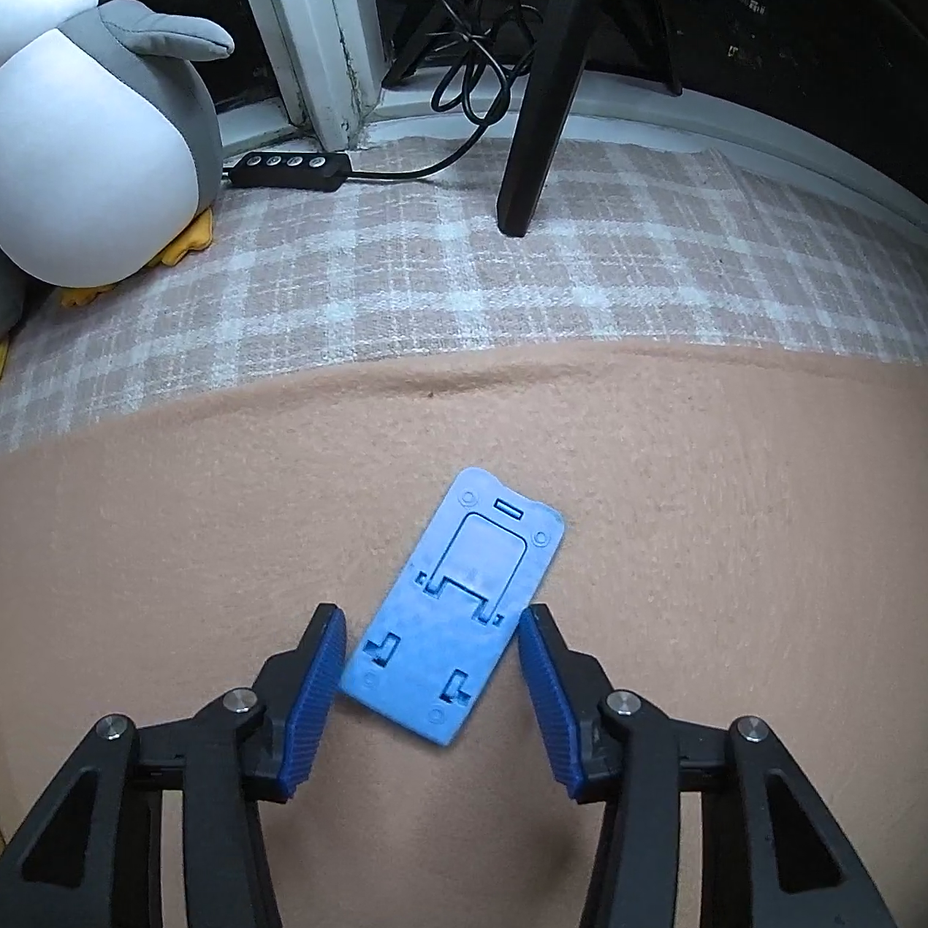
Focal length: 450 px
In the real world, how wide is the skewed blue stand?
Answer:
About 3.7 centimeters, judging by the image.
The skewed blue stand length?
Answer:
My estimate is 7.6 centimeters.
